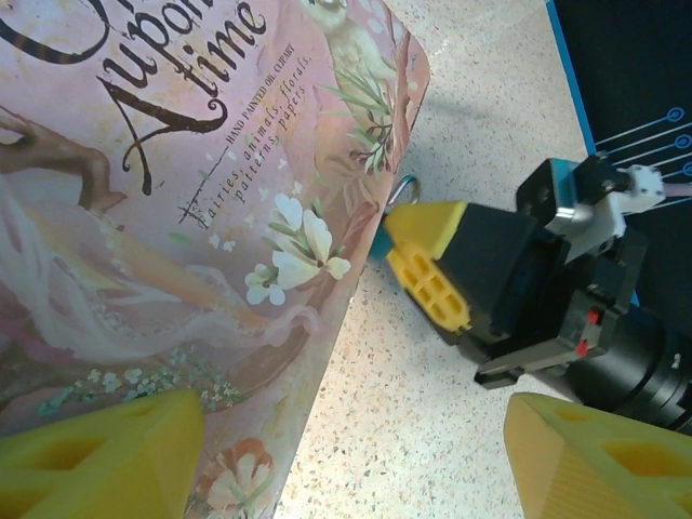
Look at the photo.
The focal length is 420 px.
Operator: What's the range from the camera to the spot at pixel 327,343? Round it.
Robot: 14 centimetres
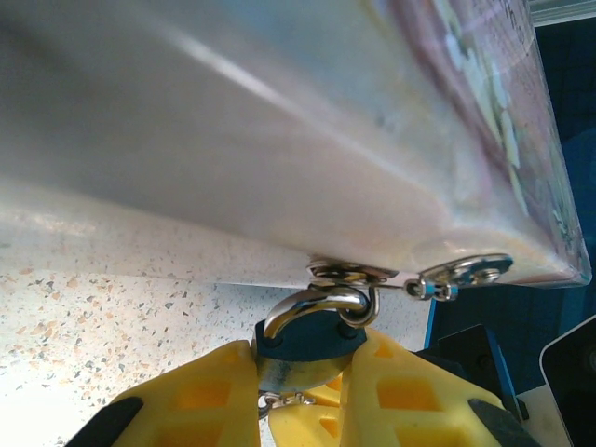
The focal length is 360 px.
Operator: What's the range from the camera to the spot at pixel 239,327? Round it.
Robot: 22 centimetres
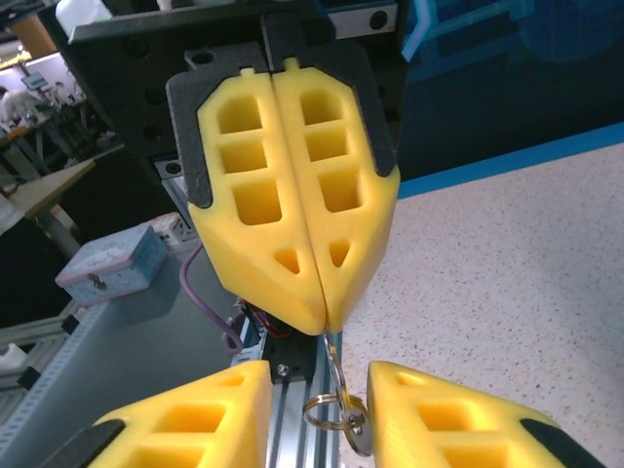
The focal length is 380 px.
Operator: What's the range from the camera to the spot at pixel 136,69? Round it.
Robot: 11 centimetres
